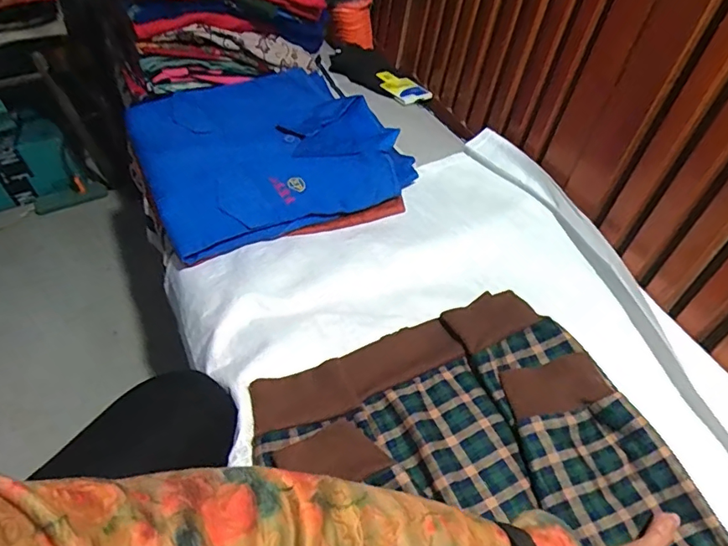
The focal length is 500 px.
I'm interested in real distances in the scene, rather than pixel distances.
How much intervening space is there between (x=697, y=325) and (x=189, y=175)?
62.9cm

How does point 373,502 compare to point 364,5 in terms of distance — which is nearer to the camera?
point 373,502

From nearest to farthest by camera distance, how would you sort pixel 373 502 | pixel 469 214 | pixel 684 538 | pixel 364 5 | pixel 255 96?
1. pixel 373 502
2. pixel 684 538
3. pixel 469 214
4. pixel 255 96
5. pixel 364 5

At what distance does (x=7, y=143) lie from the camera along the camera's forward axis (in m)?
1.159

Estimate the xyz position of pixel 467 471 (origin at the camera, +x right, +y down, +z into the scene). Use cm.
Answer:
(9.0, 17.3, 43.9)

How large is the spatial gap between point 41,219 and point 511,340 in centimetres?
119.3

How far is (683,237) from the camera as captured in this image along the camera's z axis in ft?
1.705

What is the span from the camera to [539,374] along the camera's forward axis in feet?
1.617

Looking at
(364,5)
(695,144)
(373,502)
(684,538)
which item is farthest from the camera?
(364,5)

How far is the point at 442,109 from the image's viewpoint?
33.89 inches

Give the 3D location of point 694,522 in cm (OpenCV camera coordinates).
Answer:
(27.4, 20.7, 42.3)

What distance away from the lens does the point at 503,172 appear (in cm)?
70.8

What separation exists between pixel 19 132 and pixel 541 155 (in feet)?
3.985

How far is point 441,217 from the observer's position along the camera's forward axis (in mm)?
651

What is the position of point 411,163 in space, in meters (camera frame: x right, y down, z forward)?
(0.068, -0.158, 0.728)

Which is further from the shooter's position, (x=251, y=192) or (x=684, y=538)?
(x=251, y=192)

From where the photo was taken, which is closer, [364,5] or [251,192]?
[251,192]

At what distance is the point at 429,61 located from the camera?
0.883 metres

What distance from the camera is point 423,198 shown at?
67.9 cm

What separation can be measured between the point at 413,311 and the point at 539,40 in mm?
393

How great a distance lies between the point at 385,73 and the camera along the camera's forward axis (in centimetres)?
93.5

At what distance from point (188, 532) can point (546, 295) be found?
0.481 metres

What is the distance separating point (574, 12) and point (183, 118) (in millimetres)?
559
